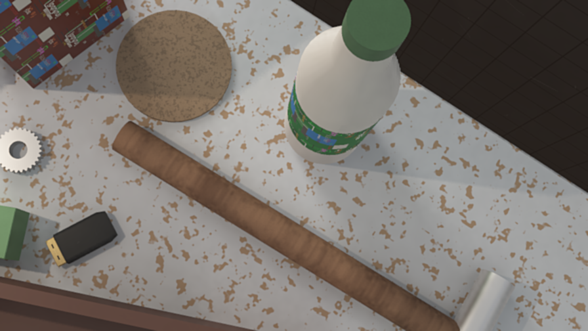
**Camera-to-plug at (x=81, y=238) range, in centimeters? Return JSON.**
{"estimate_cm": 54.0}

**Is the gap between the camera and the coaster at (x=174, y=66) smaller than 20 cm? Return JSON.**
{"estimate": false}

**Not the pixel distance, the real one: how far is the plug at (x=81, y=238) from the coaster at (x=174, y=66), in centimeters? Return JSON.**
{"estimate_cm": 14.4}

**What margin of depth does pixel (x=42, y=25) have over the bottle at (x=346, y=81), in centimeters? Return JSON.**
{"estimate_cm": 9.2}

**Let me know the depth of pixel (x=348, y=115). Give it in centimeters. Return JSON.**
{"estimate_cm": 42.6}

**Between the bottle at (x=346, y=81) and pixel (x=218, y=295), how far is it, in centimeters? Return JSON.**
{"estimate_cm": 22.1}

**Guess how far the gear at (x=31, y=154) is from the lens. Give it in centimeters. Return JSON.**
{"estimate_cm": 54.7}

**Roughly how far is the gear at (x=31, y=154) from pixel (x=115, y=150) in the actual scene, in centimeters? Return JSON.**
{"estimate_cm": 6.1}

